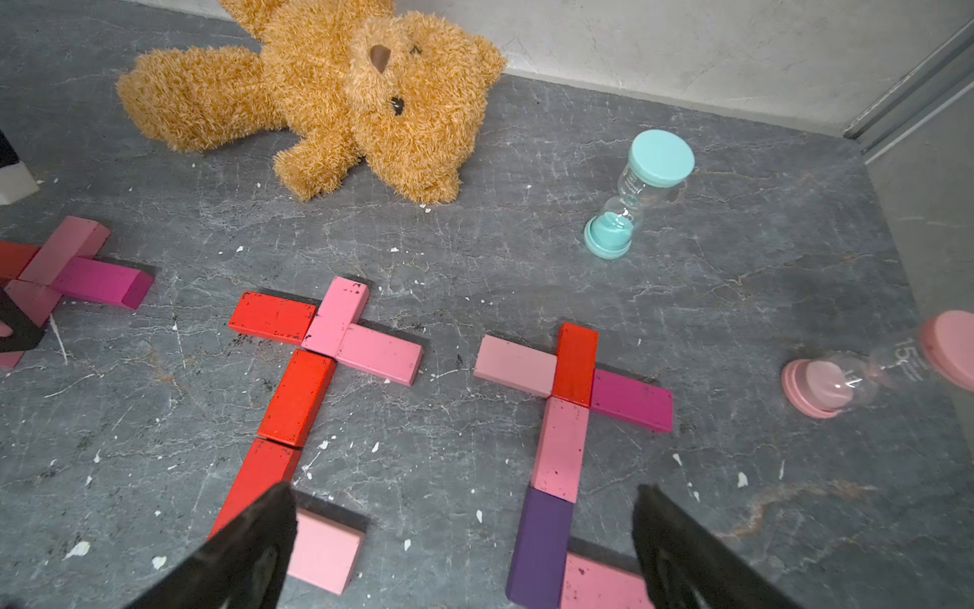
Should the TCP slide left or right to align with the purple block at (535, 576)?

right

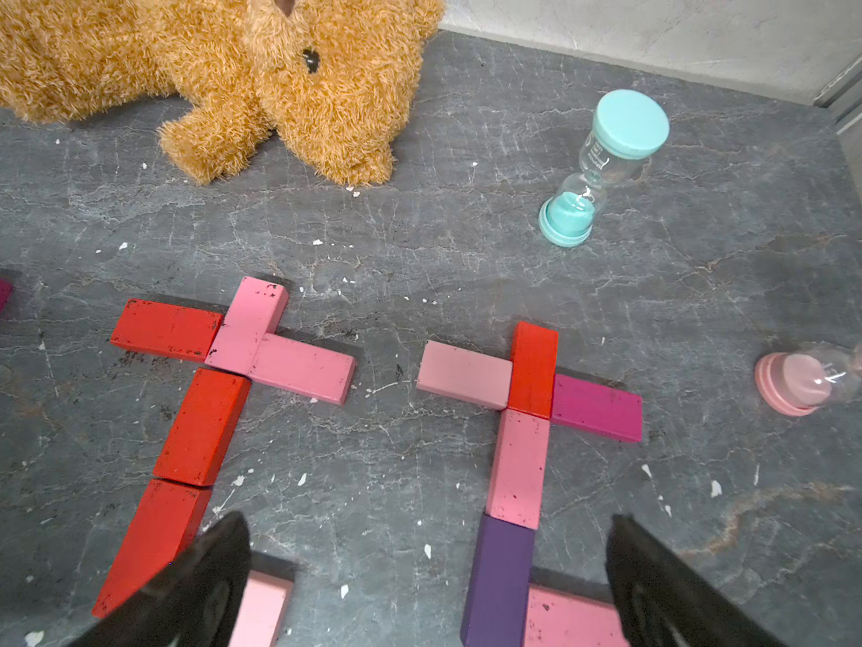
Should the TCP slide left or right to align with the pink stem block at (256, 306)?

left

